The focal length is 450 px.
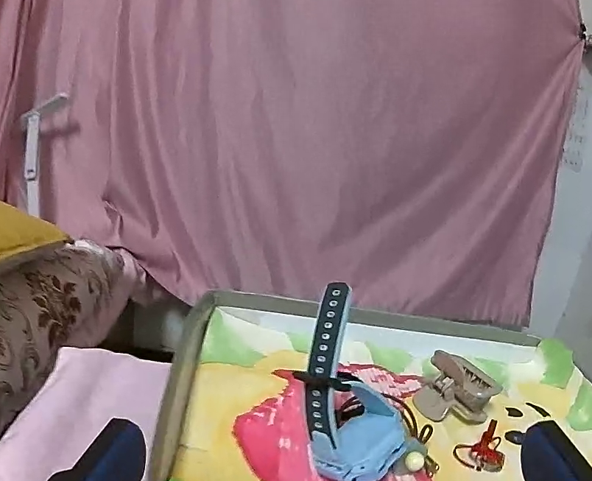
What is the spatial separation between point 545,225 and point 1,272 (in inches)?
53.66

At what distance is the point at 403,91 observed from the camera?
1.13 metres

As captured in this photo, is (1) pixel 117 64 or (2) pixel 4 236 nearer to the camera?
(2) pixel 4 236

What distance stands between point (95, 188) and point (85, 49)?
407 mm

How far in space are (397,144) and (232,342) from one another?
944 mm

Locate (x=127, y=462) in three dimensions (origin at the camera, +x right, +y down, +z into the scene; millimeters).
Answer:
(-40, 49, 90)

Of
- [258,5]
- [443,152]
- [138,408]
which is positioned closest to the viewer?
[138,408]

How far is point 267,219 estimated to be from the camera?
4.078 feet

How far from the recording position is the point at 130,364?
0.31m

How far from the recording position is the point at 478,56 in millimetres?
1096

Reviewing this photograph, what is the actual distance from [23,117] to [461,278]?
136.2 centimetres

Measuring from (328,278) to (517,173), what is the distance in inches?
24.73

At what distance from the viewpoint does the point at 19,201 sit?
1162 millimetres

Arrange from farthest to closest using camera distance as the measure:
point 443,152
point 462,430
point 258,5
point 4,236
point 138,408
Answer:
point 443,152
point 258,5
point 4,236
point 462,430
point 138,408

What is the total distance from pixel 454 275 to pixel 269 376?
1045 millimetres

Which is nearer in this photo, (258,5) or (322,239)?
(258,5)

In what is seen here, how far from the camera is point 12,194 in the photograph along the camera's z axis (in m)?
1.15

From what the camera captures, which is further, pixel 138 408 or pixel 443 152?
pixel 443 152

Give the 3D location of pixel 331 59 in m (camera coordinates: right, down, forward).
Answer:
(0.085, -0.474, 1.116)

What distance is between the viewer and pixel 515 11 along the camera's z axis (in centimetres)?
104.8

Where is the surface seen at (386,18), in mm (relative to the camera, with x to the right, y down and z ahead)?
(224, -588, 1074)

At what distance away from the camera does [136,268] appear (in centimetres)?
112.7

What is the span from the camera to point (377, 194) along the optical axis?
1.22 meters
